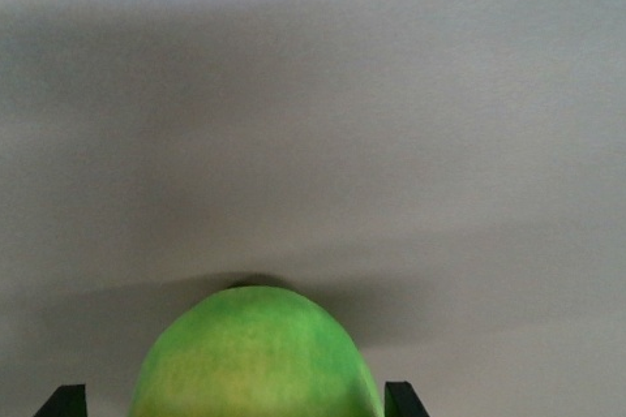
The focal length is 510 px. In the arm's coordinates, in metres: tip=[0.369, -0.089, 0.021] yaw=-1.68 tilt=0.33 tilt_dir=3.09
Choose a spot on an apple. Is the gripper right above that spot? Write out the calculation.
Apple: pixel (254, 409)
Where the gripper would land: (235, 392)
Error right in the image ≈ 0.007 m
Error up in the image ≈ 0.022 m, ignoring height (the point only appears below the landing spot because of the viewpoint)
Image right, in the arm's axes = (cos(yaw), sin(yaw)) = (cos(-1.68), sin(-1.68)) = (-0.109, -0.994)
Image up, in the arm's axes = (-sin(yaw), cos(yaw)) = (0.994, -0.109)
Move = error right × image right + error up × image up = 0.007 × (-0.109, -0.994) + 0.022 × (0.994, -0.109) = (0.021, -0.009) m
New position = tip + move = (0.369, -0.089) + (0.021, -0.009) = (0.390, -0.098) m
Distance to move = √(0.021² + (-0.009)²) = 0.023 m
Lined up (within 0.02 m)? 0.023 ≥ 0.02, so no
